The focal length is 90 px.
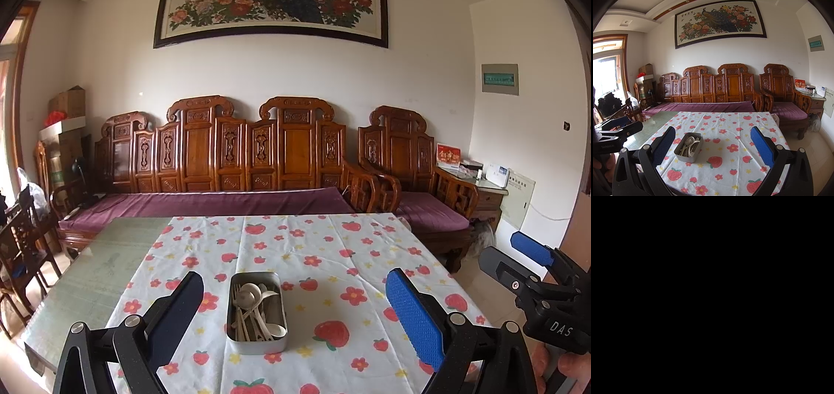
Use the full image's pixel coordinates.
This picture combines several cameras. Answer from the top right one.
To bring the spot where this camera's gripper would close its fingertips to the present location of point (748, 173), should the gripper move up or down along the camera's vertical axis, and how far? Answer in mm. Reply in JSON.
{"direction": "down", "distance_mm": 297}

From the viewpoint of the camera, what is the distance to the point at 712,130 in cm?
68.5

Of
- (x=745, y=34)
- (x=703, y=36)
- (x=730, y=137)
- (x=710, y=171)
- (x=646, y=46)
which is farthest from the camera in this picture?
(x=646, y=46)

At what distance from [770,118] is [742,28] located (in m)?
1.531

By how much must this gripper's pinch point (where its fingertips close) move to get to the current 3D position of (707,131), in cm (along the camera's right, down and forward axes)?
(-4.2, 19.0, 55.3)

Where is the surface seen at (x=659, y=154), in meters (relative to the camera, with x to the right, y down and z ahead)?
(-0.053, 0.053, 0.070)

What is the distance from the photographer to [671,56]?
1721 millimetres

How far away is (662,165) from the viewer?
372 mm

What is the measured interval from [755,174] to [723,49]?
1.697 m

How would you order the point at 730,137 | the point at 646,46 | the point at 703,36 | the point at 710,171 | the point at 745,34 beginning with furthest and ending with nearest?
the point at 646,46 > the point at 703,36 > the point at 745,34 > the point at 730,137 > the point at 710,171

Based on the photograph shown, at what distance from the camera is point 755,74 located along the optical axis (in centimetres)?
143.3

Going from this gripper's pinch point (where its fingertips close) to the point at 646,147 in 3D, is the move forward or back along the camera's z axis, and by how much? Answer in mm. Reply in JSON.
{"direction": "back", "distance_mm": 67}

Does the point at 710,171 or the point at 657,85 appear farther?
the point at 657,85

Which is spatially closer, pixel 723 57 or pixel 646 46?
pixel 723 57

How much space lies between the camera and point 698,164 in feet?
1.303

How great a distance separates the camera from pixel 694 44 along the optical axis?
1.532m

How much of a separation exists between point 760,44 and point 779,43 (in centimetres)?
42.0

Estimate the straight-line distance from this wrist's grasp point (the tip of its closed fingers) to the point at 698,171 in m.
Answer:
0.385

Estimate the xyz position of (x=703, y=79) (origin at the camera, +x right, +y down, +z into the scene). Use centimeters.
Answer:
(-18.1, -39.4, 164.7)

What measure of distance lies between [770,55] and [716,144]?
5.328ft

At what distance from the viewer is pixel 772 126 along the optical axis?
2.017 feet

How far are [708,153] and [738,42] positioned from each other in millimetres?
1656

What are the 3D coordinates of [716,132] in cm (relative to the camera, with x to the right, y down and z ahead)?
(2.9, 22.5, 65.9)

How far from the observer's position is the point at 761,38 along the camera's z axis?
46.68 inches

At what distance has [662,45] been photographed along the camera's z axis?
166.8 cm

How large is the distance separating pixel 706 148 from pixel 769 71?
1.520 m

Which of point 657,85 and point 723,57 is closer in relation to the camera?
point 723,57
